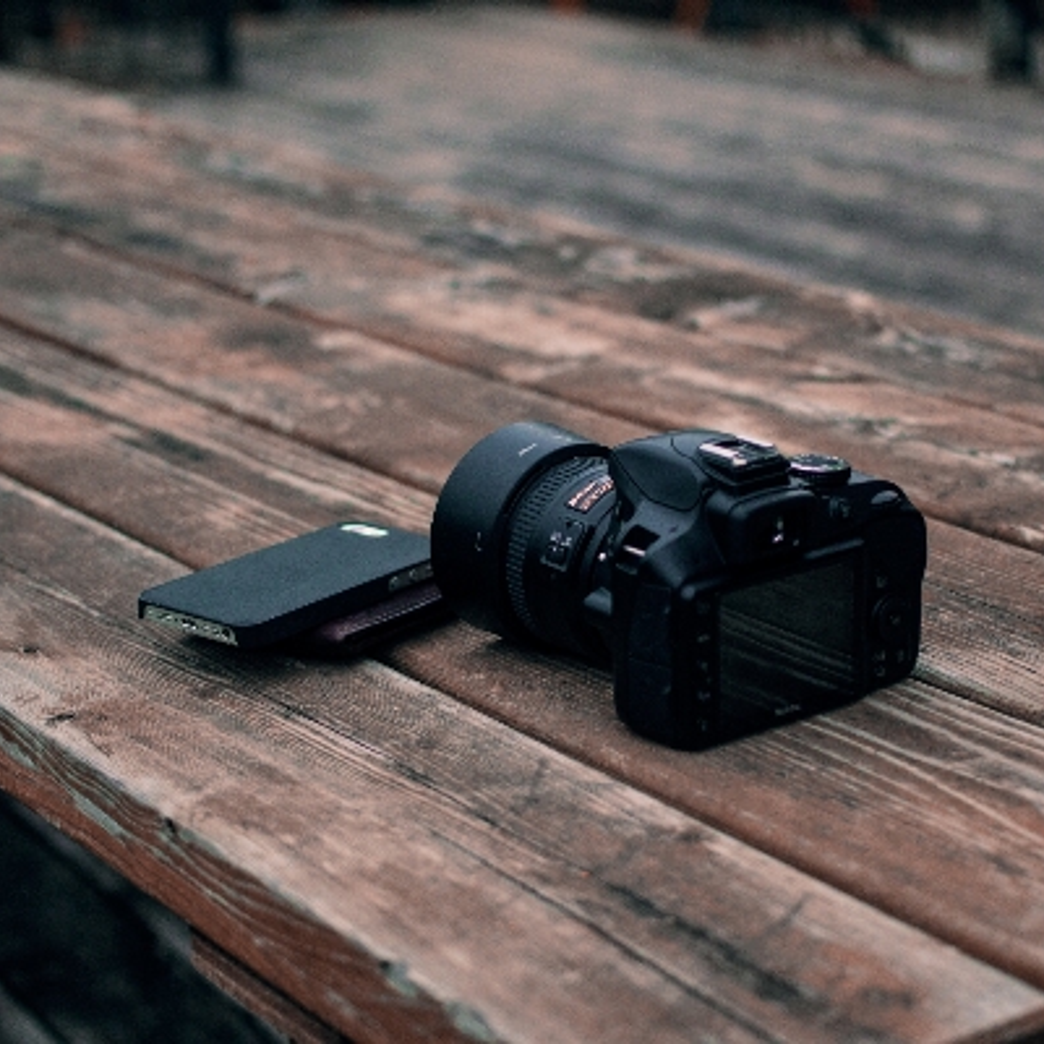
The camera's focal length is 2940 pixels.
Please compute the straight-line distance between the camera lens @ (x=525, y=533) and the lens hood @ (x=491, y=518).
14 mm
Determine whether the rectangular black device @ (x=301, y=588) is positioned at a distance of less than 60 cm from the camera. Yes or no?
no
